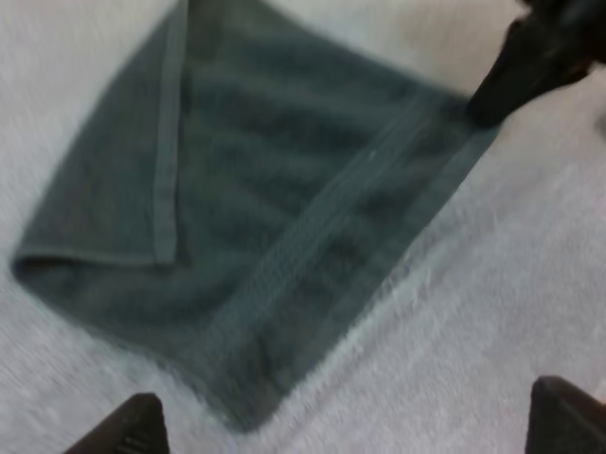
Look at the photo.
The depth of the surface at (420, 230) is 16 in.
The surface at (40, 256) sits 13 in from the camera.
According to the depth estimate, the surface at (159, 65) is 16 in from the camera.
